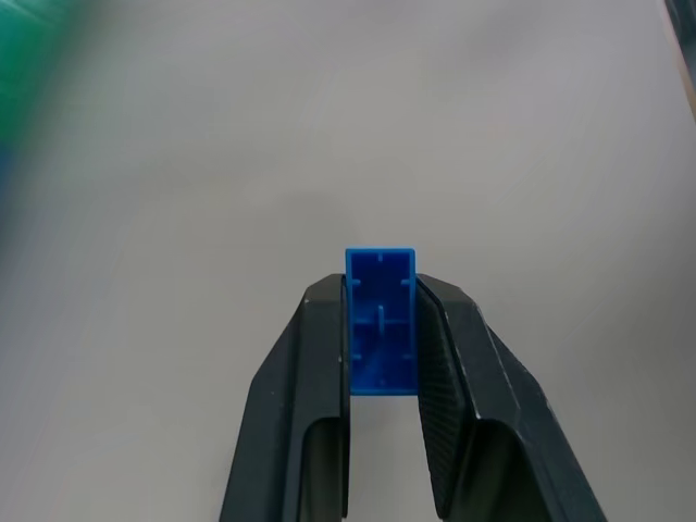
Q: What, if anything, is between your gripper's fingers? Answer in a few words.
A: A small blue plastic brick
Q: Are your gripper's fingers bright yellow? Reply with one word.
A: No
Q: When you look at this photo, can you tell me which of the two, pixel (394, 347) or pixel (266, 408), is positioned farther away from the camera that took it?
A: pixel (394, 347)
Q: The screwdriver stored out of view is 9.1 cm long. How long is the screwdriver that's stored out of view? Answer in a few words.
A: 9.1 cm
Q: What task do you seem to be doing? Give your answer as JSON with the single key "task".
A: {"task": "picking up or moving a small blue plastic brick"}
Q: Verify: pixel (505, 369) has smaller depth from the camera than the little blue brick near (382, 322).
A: Yep.
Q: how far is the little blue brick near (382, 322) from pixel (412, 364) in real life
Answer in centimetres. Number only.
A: 1.0
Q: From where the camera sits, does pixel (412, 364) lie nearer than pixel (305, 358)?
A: Nope.
